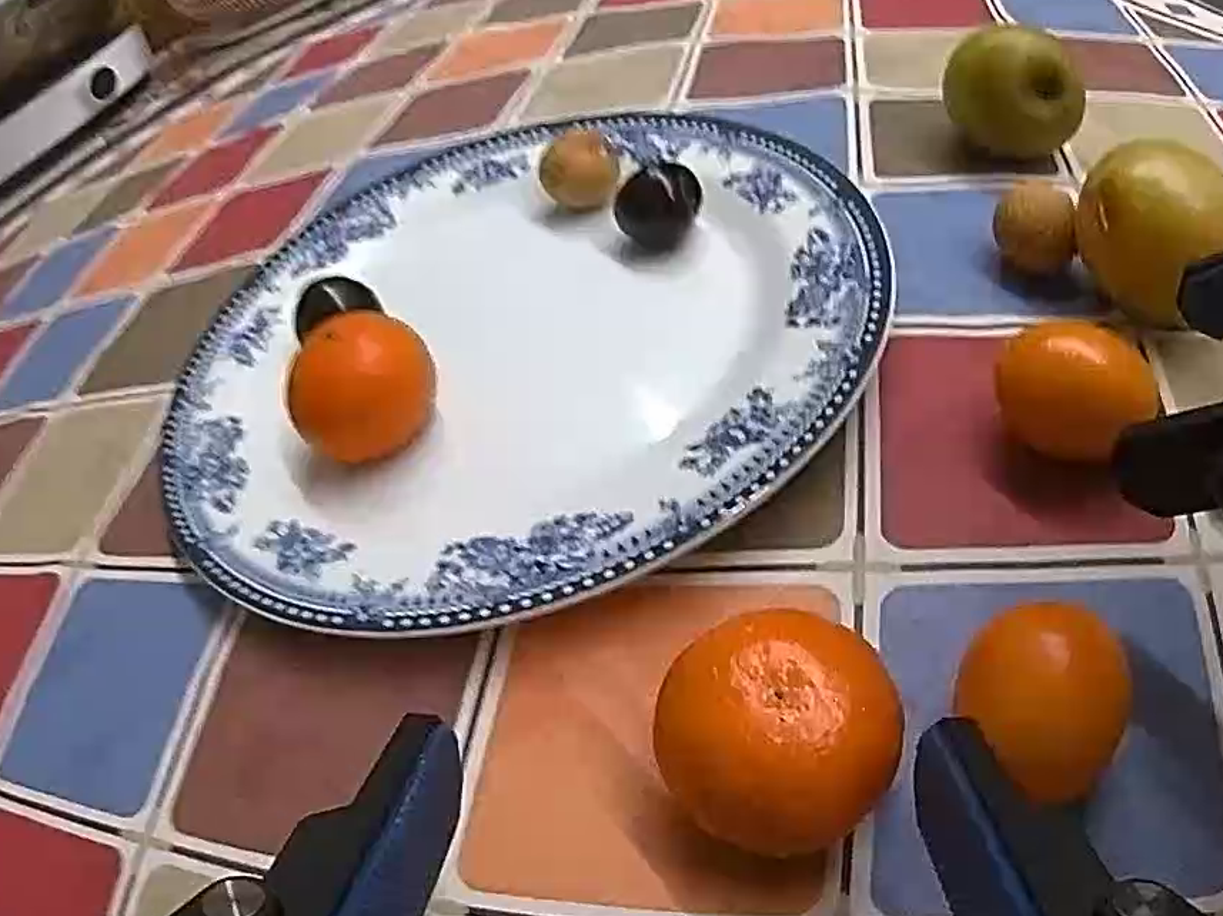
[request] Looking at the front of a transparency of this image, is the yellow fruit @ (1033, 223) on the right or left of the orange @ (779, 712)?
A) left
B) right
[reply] B
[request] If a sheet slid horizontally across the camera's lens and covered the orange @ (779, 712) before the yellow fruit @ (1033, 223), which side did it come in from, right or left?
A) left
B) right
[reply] A
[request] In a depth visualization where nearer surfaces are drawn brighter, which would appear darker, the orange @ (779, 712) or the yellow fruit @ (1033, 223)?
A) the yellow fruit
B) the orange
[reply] A
